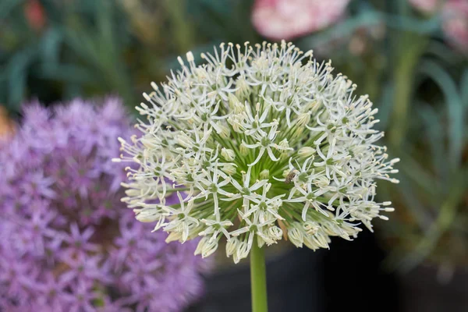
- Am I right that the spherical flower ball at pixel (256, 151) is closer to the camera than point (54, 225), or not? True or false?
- true
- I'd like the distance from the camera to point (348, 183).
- Approximately 27.6 cm.
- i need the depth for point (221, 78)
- Somewhere near 28.8 cm.
